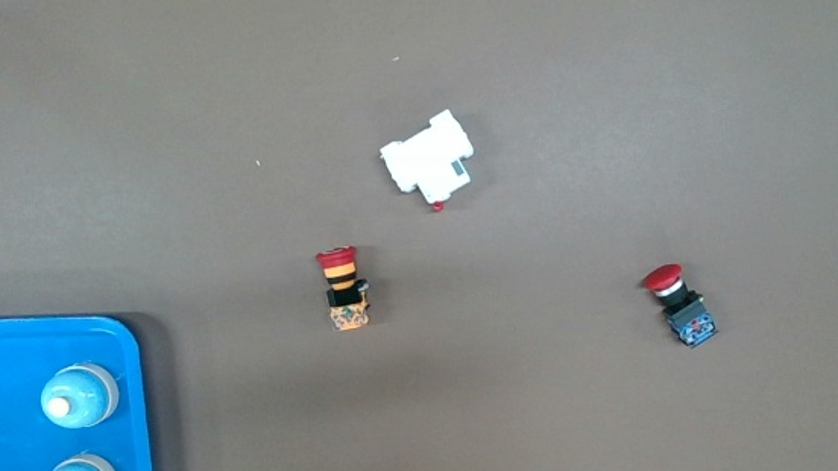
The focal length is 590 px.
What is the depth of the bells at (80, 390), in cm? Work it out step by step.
Real size ≈ 6.0 cm
Edges: (80, 365), (80, 427)
Size in pixels = 427 − 365 = 62 px
Depth = focal length × real size ÷ size in pixels = 590 × 6.0 ÷ 62 = 57.1 cm
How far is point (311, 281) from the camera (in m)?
0.585
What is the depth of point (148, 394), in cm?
60.0
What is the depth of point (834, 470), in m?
0.612
